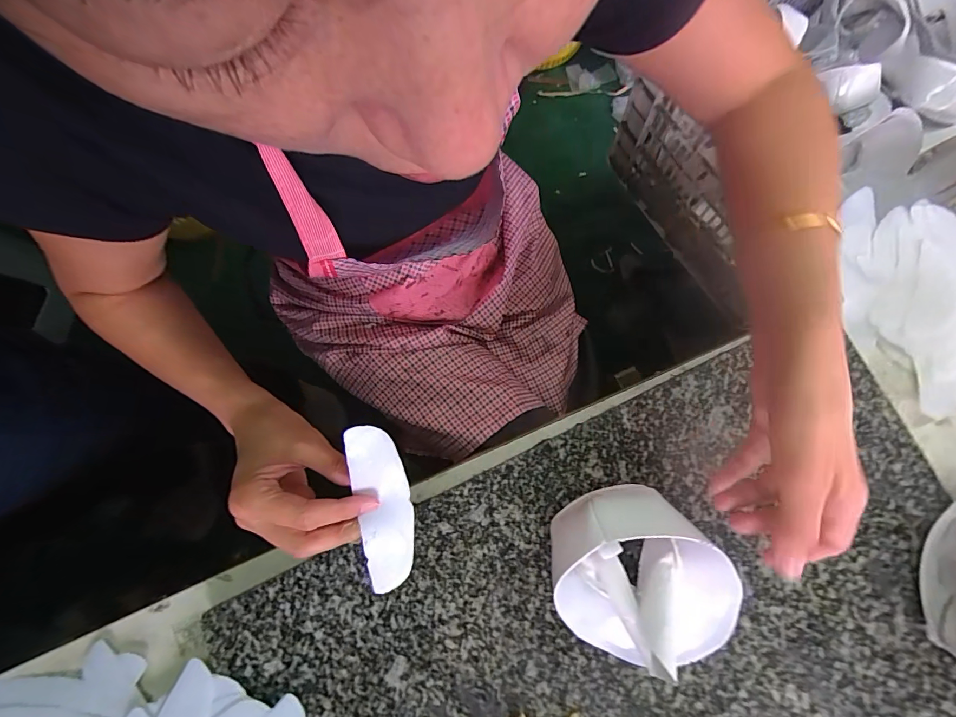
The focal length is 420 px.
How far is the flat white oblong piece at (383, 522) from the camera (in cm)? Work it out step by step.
Edges: (367, 425), (398, 587)
True span ≈ 11.4 cm
Span in the image = √((398 - 367)² + (587 - 425)²) = 165 px
Depth = focal length × true span / span in the image = 420 × 11.4 / 165 = 29.0 cm
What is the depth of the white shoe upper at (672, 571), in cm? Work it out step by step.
Edges: (559, 511), (713, 652)
True span ≈ 15.3 cm
Span in the image = √((713 - 559)² + (652 - 511)²) = 209 px
Depth = focal length × true span / span in the image = 420 × 15.3 / 209 = 30.7 cm
